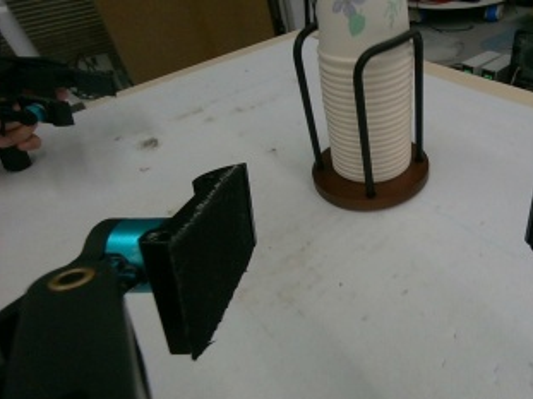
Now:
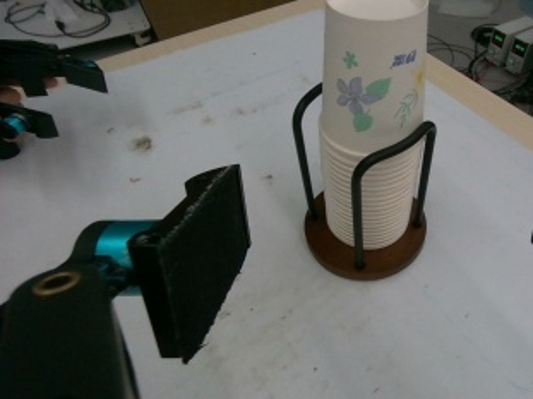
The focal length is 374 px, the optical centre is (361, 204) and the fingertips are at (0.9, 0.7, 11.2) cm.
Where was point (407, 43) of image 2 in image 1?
out of view
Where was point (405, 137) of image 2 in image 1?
[395, 36]
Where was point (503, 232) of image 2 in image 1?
[502, 159]
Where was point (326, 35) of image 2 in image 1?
out of view
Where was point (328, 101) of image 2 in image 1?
[324, 14]
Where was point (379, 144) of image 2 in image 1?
[374, 47]
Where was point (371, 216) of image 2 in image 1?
[375, 136]
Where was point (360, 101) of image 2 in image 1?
[353, 2]
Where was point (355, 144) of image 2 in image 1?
[352, 50]
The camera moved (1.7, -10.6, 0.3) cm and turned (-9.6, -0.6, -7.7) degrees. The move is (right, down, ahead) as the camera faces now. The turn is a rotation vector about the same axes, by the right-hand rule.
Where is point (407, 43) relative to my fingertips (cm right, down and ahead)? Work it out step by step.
In image 1: out of view, so can't triangulate
Depth ≈ 18.5 cm
Right of the camera = (x − centre x) × depth ÷ focal length = (407 − 361) × 18.5 ÷ 374 = 2.3 cm
Down from the camera = (y − centre y) × depth ÷ focal length = (43 − 204) × 18.5 ÷ 374 = -8.0 cm
Offset = (right, down, depth) − fingertips = (2.3, -8.0, 18.5) − (0.9, 0.7, 11.2) = (1.4, -8.7, 7.3) cm
Between the fingers? no
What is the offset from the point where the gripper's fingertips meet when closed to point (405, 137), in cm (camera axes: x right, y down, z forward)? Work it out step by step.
In image 1: (395, 36)
Lens distortion: small
Corrected for the turn = (395, 36) rotated by (9.6, 0.6, 7.7) degrees = (431, -39)
Shift in y = -39 − 137 = -176 px
Pixels from centre = -39 − 204 = -243 px
Depth = (focal length × move down − pixels from centre × move ahead) ÷ shift = (374 × (-10.6) − (-243) × 0.3) ÷ (-176) = (-3964.4 − (-72.9)) ÷ (-176) = -3891.5 ÷ (-176) = 22.1 cm
Right of the camera = (x − centre x) × depth ÷ focal length = (405 − 361) × 22.1 ÷ 374 = 2.6 cm
Down from the camera = (y − centre y) × depth ÷ focal length = (137 − 204) × 22.1 ÷ 374 = -4.0 cm
Offset = (right, down, depth) − fingertips = (2.6, -4.0, 22.1) − (0.9, 0.7, 11.2) = (1.7, -4.7, 10.9) cm
Between the fingers? no
